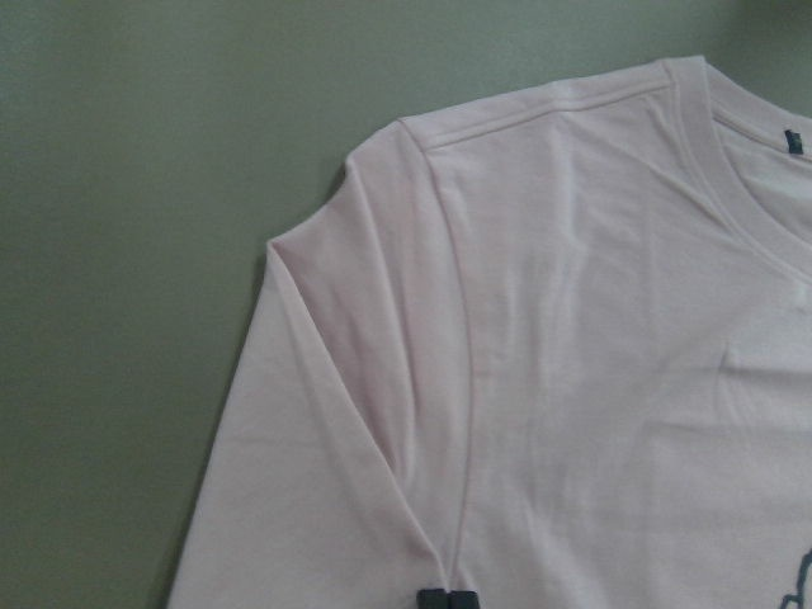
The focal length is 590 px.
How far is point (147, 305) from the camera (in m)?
0.194
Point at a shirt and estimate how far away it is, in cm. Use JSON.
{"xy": [523, 381], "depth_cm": 21.9}
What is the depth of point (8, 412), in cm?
17.7
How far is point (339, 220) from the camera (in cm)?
21.6
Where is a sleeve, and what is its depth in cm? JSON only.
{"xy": [331, 497], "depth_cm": 19.4}
